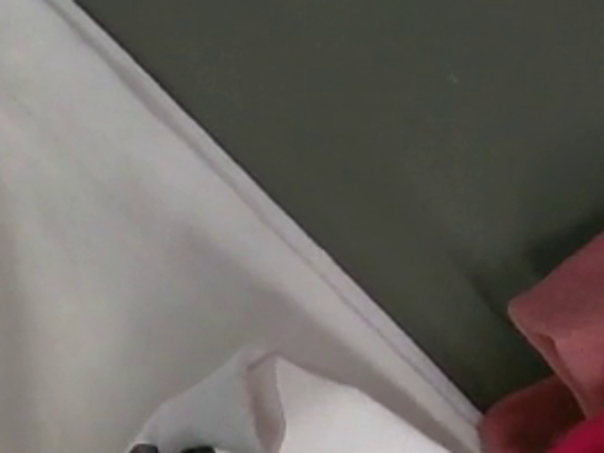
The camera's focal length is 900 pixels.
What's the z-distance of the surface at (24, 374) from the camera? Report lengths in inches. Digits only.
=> 8.0
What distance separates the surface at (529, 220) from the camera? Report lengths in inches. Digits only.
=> 7.6
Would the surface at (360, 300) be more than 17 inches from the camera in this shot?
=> No.
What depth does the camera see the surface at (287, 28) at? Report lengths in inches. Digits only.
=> 7.4
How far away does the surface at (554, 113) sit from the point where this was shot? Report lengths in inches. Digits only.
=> 7.5
